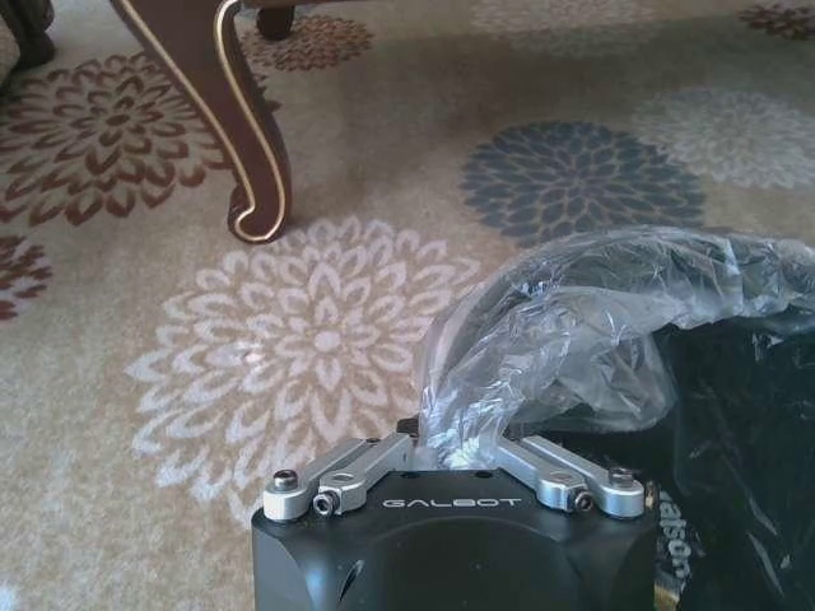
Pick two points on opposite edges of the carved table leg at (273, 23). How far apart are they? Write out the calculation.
Real size ≈ 8.1 cm
Edges: (256, 23), (292, 23)
Size in the image = 292 - 256 = 36 px
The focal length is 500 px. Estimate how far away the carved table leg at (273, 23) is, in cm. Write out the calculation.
Distance = focal length · real size / size in the image = 500 · 8.1 / 36 = 112.5 cm
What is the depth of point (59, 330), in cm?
62.0
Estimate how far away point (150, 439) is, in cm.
52.7
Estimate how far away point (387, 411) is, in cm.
54.7
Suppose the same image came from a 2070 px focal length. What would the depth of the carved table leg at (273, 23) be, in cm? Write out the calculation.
Distance = focal length · real size / size in the image = 2070 · 8.1 / 36 = 465.8 cm
